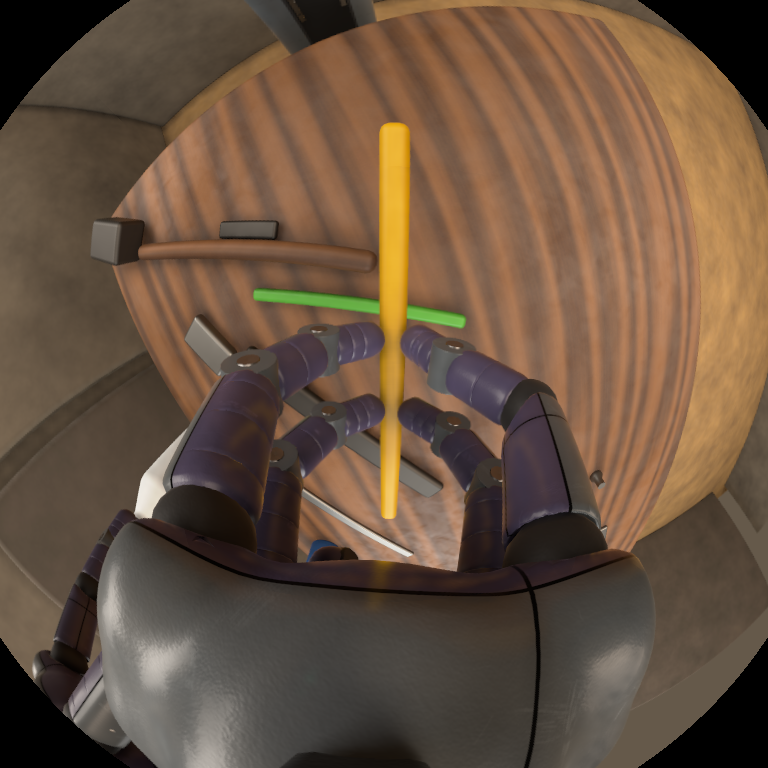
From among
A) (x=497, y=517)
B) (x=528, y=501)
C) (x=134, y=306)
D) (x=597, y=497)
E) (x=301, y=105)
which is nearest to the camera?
(x=528, y=501)

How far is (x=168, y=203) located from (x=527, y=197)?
446 mm

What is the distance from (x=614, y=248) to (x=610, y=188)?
0.076 m

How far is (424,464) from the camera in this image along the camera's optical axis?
38.6 cm

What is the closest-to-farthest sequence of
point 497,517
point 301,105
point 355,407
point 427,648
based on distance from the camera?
point 427,648 < point 497,517 < point 355,407 < point 301,105

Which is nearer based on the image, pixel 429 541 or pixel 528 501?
pixel 528 501

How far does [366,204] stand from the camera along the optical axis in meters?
0.241

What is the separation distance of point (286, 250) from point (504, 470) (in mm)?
273

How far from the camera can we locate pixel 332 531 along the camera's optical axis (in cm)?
49.6

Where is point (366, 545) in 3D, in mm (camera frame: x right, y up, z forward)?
(-36, -336, 509)

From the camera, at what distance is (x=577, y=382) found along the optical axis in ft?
0.999

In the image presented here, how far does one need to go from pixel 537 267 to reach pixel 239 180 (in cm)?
35.2

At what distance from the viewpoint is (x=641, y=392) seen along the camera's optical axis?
29.7 cm

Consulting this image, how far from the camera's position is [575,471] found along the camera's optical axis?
0.162 feet

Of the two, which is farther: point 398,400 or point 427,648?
point 398,400

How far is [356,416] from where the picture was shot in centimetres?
14.7

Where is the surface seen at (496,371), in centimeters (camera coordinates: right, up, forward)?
(4.1, 0.5, 9.5)

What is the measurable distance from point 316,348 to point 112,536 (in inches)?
7.98

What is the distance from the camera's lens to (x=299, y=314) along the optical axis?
0.302 m

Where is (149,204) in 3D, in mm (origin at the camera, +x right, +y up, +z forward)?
(-338, 259, 236)

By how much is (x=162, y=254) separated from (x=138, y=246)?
7.9 centimetres

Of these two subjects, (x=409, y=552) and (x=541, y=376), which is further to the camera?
(x=409, y=552)

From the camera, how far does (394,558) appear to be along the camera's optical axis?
528 millimetres
